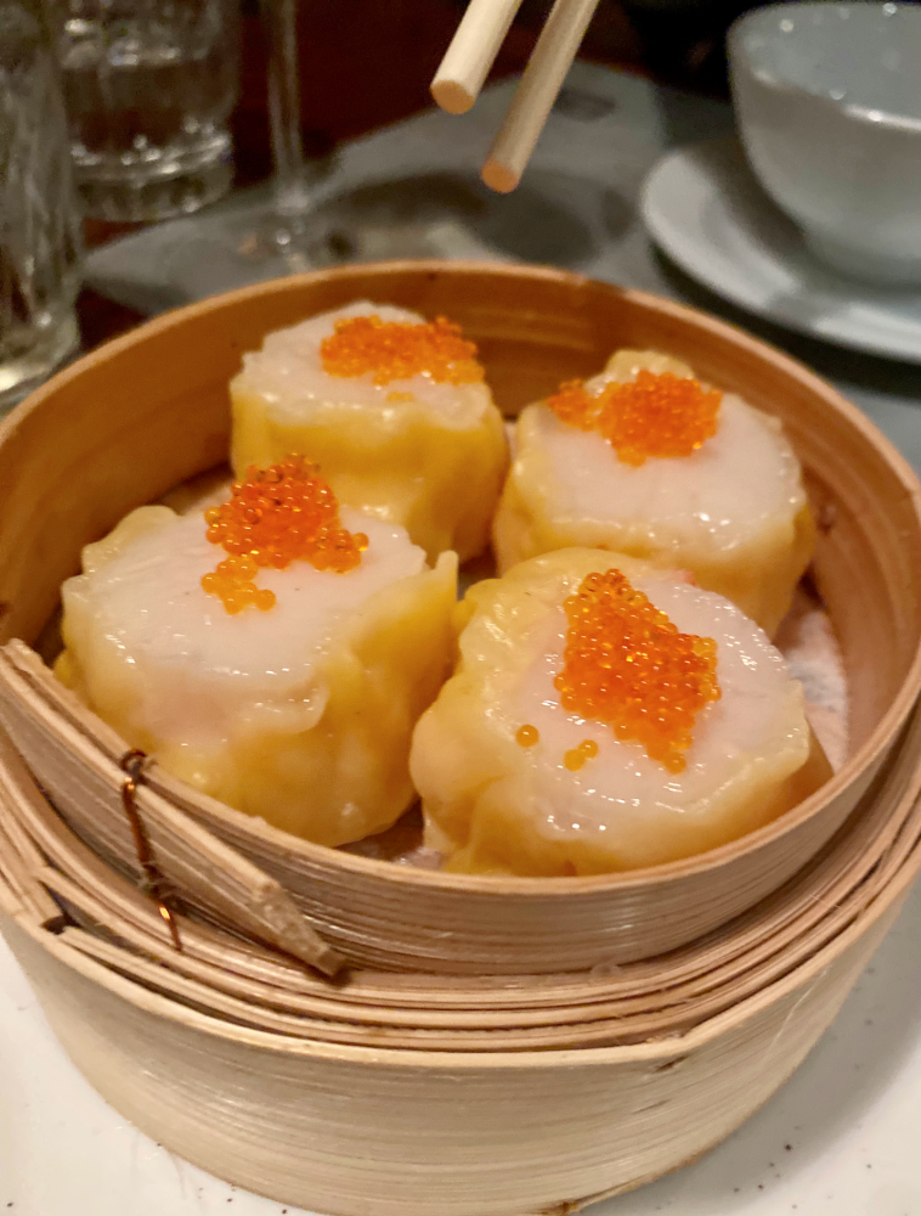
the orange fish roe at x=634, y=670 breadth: 19 mm.
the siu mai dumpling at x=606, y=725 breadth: 47 mm.
